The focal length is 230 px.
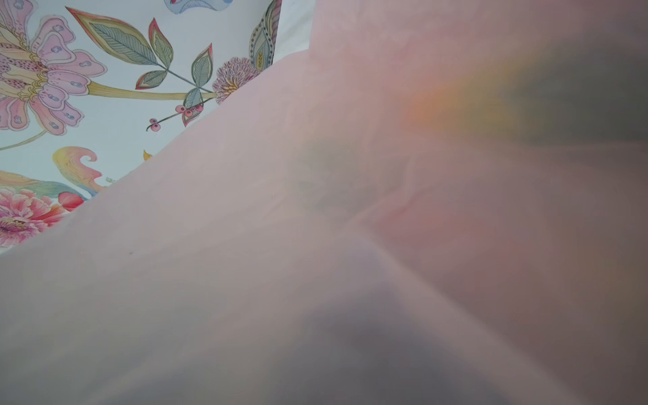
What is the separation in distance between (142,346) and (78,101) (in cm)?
35.4

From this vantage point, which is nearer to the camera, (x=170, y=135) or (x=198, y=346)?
(x=198, y=346)

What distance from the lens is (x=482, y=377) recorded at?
0.07 meters

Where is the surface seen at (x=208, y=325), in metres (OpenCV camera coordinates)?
(-0.050, 0.056, 0.104)

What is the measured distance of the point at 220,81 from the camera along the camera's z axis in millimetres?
370

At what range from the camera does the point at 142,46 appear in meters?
0.30

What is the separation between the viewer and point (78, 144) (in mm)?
324

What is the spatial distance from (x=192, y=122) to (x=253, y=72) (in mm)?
129

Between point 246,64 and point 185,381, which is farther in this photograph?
point 246,64

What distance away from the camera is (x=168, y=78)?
33.4 cm

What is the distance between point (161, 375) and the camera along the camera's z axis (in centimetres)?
7.0

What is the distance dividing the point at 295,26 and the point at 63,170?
1.266 ft

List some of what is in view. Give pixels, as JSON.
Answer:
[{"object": "blurred orange-yellow glow", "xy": [445, 101]}]

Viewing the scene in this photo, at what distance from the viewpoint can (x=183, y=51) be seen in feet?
1.07

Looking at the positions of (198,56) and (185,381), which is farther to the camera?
(198,56)

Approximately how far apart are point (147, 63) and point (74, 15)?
7.4 centimetres

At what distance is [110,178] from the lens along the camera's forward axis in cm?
36.9

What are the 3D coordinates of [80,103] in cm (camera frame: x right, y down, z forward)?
(-31.6, -11.3, 30.1)
